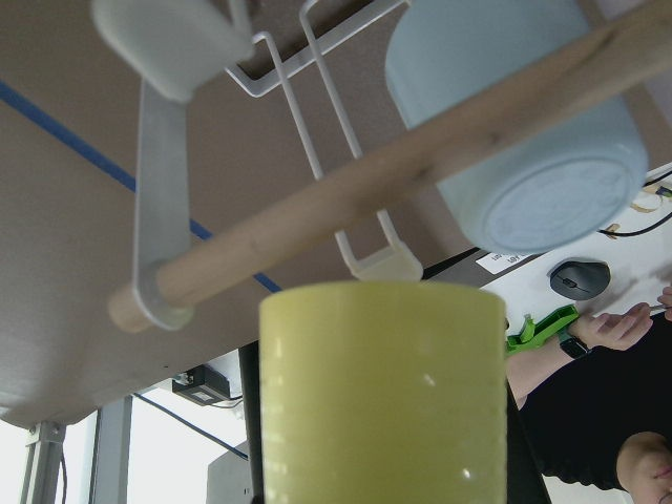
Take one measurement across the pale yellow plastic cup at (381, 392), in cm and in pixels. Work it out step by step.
Real size ≈ 5.3 cm
Endpoints: (260, 392), (506, 392)
Size in pixels = 506 - 260 = 246 px
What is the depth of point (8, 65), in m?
0.24
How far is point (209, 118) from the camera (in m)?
0.29
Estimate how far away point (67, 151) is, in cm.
29.1
